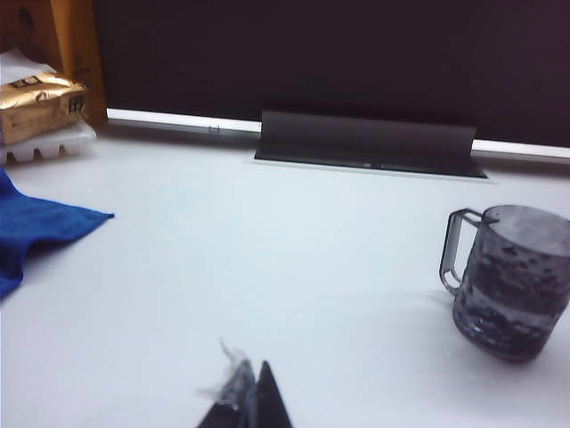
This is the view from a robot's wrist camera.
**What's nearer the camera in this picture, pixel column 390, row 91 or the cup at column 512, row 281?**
the cup at column 512, row 281

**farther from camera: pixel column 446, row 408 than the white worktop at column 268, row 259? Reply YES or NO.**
NO

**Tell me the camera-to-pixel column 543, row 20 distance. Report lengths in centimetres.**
approx. 63.0 cm

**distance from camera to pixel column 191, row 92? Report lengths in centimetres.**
approx. 71.5 cm

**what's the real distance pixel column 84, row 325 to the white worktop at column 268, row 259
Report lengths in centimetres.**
approx. 17.1 cm

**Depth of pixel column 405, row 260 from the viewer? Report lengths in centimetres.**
approx. 42.6 cm

